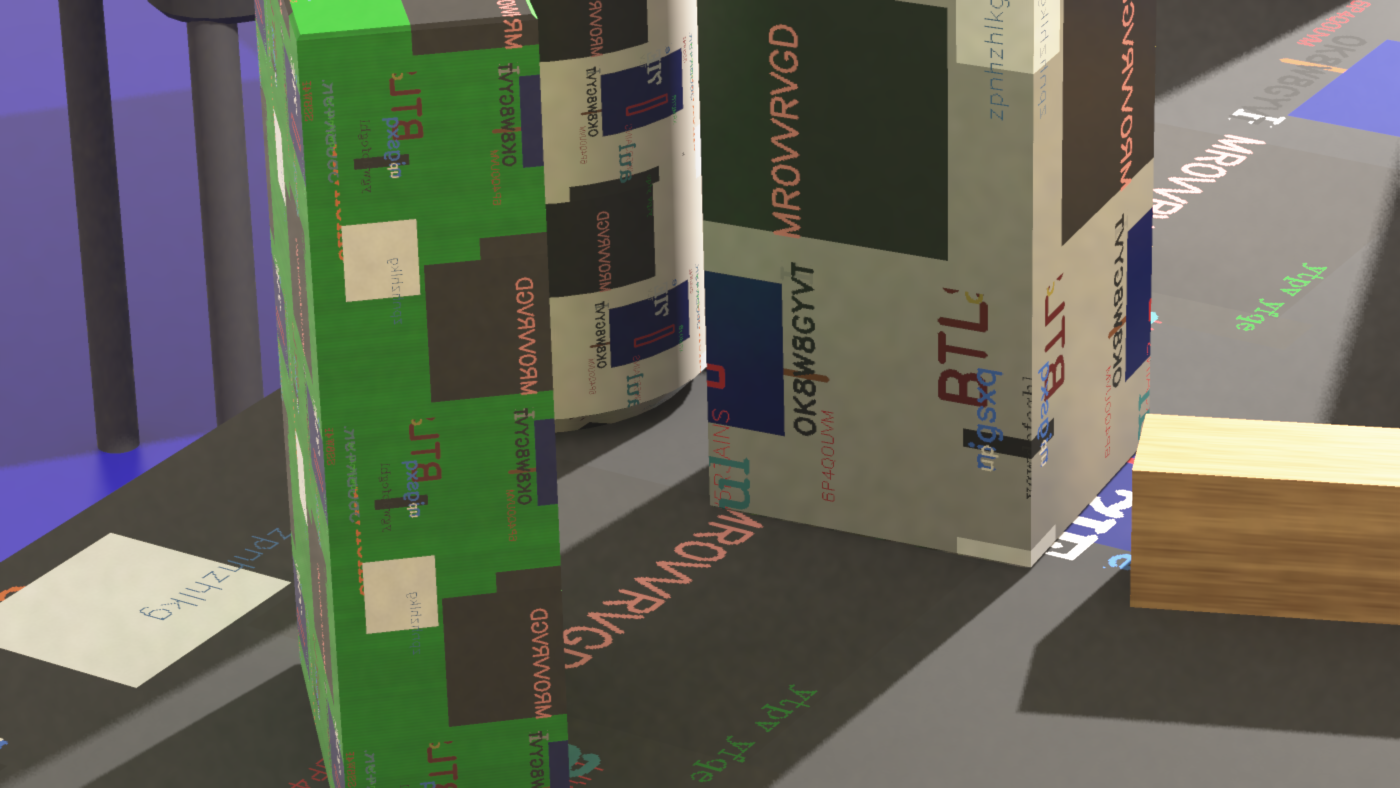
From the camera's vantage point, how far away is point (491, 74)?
79.8 cm

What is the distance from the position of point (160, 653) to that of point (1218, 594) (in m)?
0.214

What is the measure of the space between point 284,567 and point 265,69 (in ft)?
0.475

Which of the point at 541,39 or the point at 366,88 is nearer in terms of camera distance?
the point at 366,88

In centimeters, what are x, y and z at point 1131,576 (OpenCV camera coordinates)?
(8.7, 3.7, 94.5)

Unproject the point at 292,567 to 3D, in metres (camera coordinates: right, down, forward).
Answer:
(-0.085, 0.036, 0.973)

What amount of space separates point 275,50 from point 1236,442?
0.226 metres

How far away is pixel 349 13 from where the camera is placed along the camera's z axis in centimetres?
79.8

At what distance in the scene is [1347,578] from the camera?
3.071 ft

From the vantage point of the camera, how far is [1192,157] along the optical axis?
3.824 feet

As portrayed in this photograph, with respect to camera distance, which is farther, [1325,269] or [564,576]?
[1325,269]

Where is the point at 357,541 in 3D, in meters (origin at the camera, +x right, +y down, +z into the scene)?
(-0.061, 0.026, 0.830)

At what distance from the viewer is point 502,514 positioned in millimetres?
833

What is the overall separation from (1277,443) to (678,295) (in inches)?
5.90

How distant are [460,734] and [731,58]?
170 mm

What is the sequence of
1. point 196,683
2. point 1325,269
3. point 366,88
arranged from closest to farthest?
point 366,88
point 196,683
point 1325,269

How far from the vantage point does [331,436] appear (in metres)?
0.820

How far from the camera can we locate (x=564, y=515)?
0.992m

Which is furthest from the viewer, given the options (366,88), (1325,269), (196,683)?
(1325,269)

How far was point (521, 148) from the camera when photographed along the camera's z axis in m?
0.804

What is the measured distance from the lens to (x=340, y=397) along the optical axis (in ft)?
2.682

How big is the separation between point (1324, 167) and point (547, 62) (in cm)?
25.4
